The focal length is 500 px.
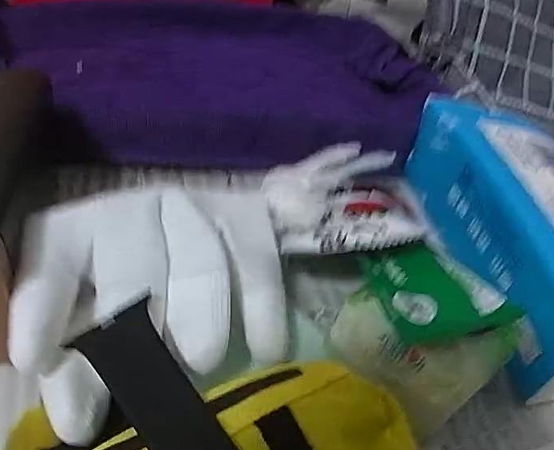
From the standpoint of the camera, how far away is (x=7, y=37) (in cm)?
34.3

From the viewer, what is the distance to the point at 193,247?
0.170 metres

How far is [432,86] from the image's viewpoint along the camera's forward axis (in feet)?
1.125

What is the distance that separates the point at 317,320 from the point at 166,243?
7.1 cm

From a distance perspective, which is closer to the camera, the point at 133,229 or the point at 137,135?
the point at 133,229

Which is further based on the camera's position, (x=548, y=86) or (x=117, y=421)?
(x=548, y=86)

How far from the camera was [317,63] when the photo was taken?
1.279 feet

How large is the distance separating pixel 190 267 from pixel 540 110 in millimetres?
436

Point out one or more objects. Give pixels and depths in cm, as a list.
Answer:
- yellow pouch [291,422]: 12.9 cm
- purple towel [194,76]: 34.3 cm
- white glove [162,269]: 16.3 cm

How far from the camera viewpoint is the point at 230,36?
400mm

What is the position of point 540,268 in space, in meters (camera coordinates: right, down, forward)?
(0.108, 0.012, 0.181)

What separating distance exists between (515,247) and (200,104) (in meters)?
0.161

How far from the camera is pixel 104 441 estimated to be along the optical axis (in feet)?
0.442

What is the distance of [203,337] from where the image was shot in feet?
0.489

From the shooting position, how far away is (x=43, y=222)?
160 mm

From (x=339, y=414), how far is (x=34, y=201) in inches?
5.29

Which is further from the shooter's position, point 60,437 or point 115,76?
point 115,76

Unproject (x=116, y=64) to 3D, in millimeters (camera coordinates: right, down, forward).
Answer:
(-113, -124, 342)
